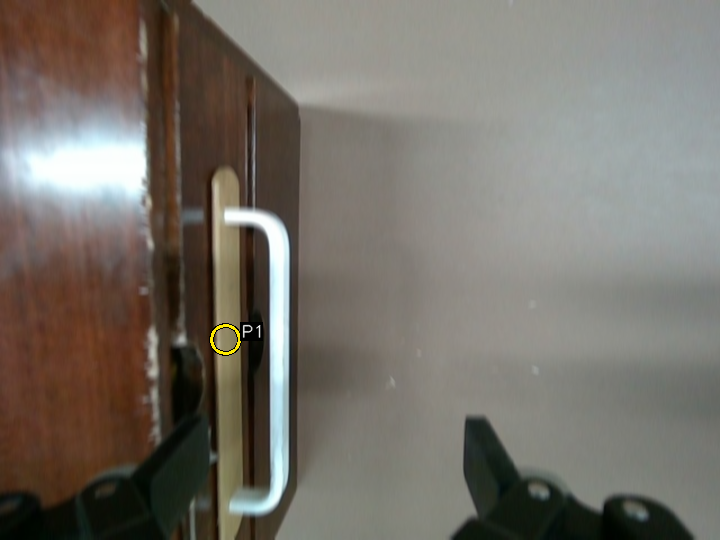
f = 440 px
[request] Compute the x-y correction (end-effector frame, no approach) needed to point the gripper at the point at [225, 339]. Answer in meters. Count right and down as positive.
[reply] (-0.062, -0.023)
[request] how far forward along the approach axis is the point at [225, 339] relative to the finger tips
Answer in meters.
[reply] 0.066
